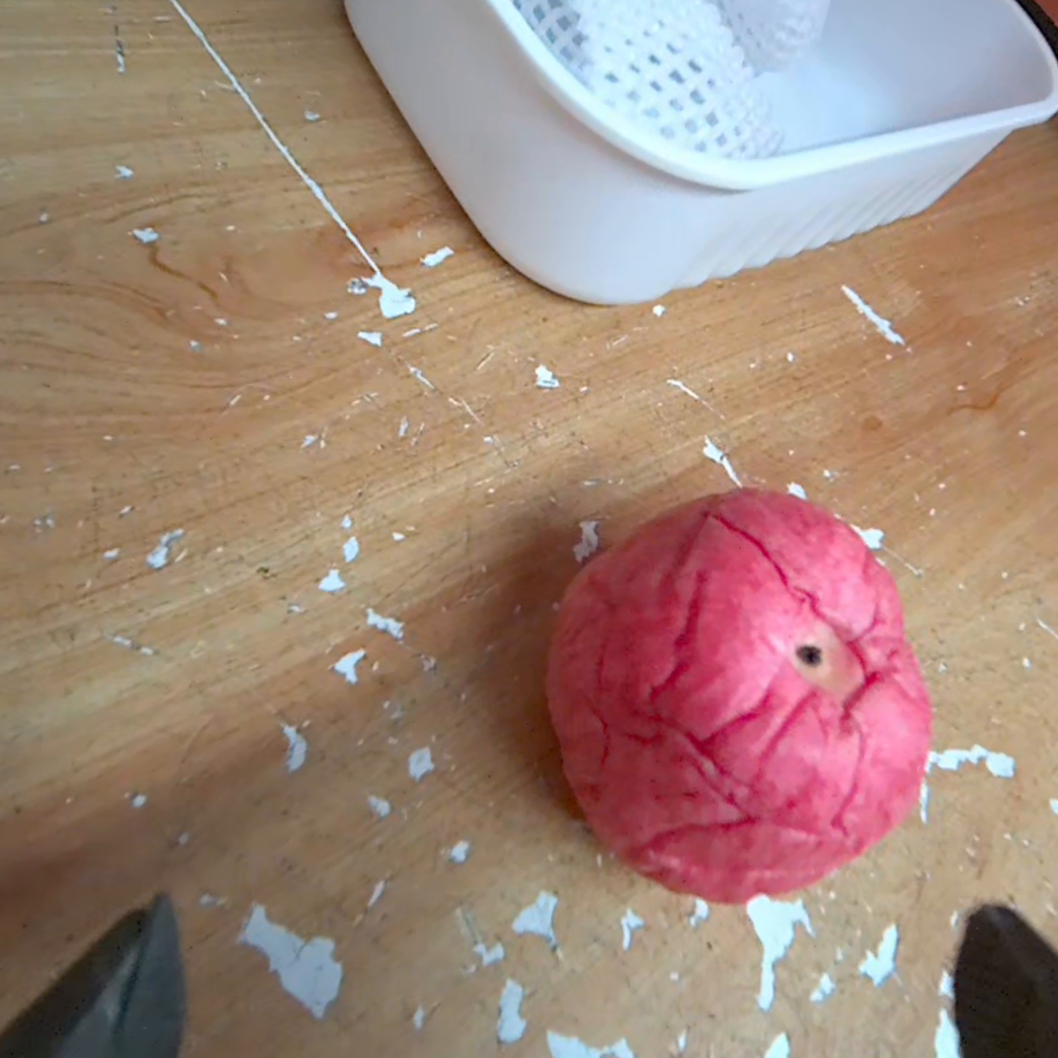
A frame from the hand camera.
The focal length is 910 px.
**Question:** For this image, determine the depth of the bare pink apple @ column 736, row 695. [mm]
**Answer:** 145

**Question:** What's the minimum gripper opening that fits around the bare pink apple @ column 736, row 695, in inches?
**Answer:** 2.6

